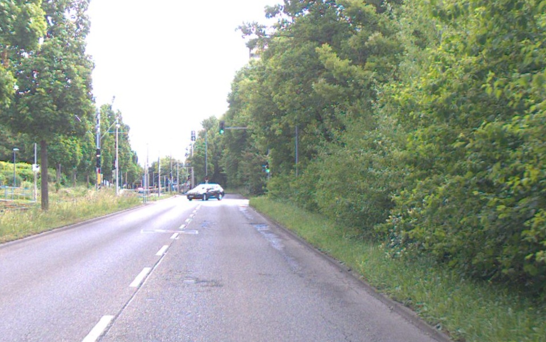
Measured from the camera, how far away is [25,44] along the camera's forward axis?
21579 mm

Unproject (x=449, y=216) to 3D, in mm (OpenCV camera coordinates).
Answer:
(2148, 532, 11484)

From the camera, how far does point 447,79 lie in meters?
10.9

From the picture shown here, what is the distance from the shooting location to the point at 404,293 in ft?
38.5

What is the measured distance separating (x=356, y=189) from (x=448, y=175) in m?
9.58

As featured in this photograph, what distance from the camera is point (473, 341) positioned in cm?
836

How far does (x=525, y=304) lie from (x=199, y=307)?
160 inches

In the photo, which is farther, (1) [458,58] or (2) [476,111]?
(1) [458,58]

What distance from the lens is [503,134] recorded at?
8.31 m

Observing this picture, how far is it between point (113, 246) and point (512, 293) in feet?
46.2

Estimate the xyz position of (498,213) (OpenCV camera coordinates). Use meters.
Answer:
(2.23, 0.41, 9.33)

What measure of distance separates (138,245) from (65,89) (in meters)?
11.1

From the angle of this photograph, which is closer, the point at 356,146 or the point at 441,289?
the point at 441,289

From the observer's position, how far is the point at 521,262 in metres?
9.17

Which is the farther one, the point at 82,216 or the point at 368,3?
the point at 82,216

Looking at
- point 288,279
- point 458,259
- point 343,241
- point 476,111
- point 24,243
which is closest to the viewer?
point 476,111

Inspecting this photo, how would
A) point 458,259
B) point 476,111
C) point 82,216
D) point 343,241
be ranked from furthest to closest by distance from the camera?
point 82,216 > point 343,241 > point 458,259 > point 476,111

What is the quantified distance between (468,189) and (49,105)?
24117 mm

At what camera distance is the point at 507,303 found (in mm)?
9443

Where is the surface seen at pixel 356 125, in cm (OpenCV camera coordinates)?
(200, -104, 2249)

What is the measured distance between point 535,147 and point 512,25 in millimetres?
2849

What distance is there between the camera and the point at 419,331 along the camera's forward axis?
9951 mm

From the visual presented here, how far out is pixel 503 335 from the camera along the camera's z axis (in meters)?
7.98
